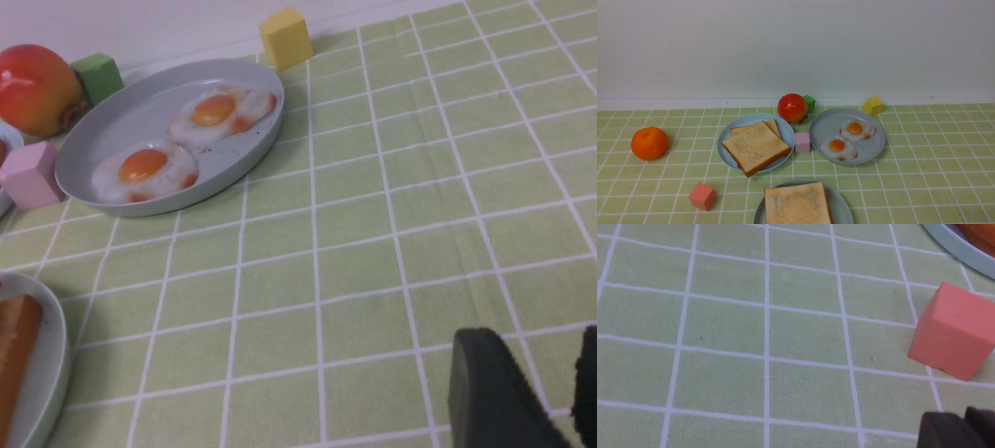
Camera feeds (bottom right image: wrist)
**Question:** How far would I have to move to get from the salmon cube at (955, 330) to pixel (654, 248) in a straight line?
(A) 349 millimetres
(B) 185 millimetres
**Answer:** B

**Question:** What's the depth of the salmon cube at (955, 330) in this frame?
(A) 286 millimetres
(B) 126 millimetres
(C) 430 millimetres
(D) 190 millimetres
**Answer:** A

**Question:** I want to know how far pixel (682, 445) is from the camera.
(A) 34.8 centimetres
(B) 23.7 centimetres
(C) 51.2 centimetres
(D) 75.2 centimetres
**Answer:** B

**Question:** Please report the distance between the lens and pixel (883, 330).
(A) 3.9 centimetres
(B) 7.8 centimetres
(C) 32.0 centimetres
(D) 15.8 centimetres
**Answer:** C

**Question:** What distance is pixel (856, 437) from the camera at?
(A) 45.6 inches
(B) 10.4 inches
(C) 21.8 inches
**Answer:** B

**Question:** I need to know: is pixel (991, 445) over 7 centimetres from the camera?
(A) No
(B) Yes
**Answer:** B

